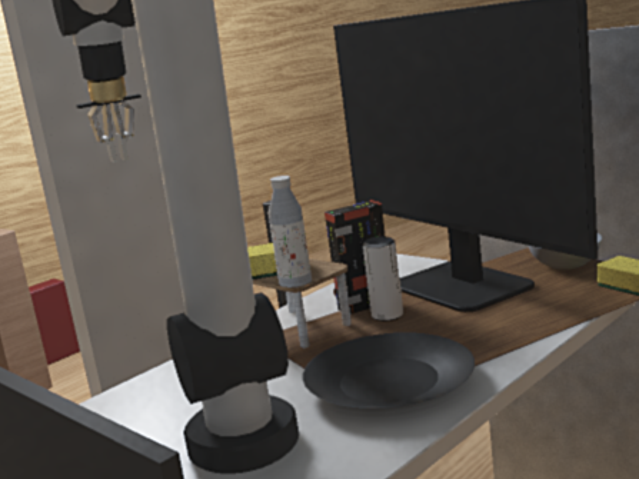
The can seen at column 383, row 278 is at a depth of 1.29 metres.
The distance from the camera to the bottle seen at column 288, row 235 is 1.21 metres.
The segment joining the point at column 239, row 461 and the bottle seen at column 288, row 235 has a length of 0.39 metres.
